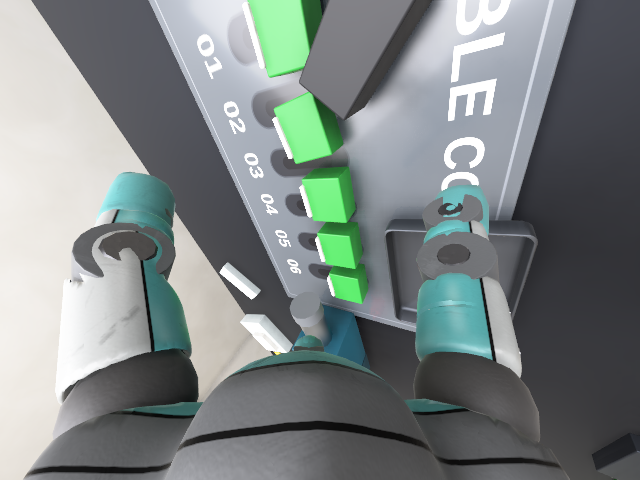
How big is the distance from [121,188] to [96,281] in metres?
0.042

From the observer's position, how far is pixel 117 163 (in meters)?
1.394

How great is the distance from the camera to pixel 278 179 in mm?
335

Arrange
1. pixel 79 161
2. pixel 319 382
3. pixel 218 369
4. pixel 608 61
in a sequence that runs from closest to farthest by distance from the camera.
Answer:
pixel 319 382 → pixel 608 61 → pixel 79 161 → pixel 218 369

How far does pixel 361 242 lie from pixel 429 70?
210mm

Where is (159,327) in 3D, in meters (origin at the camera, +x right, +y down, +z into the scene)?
(-0.039, 0.021, 0.055)

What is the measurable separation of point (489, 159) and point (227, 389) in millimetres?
259

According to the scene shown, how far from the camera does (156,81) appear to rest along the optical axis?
1.131 ft

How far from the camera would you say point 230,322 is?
2274mm

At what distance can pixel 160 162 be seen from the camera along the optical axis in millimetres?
473

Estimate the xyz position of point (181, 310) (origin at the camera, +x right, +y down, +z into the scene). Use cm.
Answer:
(-4.0, 2.0, 6.5)

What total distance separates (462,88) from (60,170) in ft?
5.974

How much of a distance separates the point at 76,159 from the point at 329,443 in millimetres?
1873

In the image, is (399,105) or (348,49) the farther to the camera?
(399,105)

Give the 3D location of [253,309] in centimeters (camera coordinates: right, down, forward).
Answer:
(-22.2, 23.2, 75.3)

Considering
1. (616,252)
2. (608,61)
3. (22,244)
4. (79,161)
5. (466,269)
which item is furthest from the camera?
(79,161)

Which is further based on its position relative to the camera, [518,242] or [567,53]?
[518,242]

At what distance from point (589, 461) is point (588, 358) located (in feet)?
1.113

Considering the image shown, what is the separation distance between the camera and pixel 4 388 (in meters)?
1.108

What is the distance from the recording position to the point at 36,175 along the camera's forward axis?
112.9cm

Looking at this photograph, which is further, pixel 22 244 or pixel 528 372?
pixel 22 244

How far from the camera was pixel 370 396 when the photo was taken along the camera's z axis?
2.9cm

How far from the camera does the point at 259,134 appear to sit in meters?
0.302
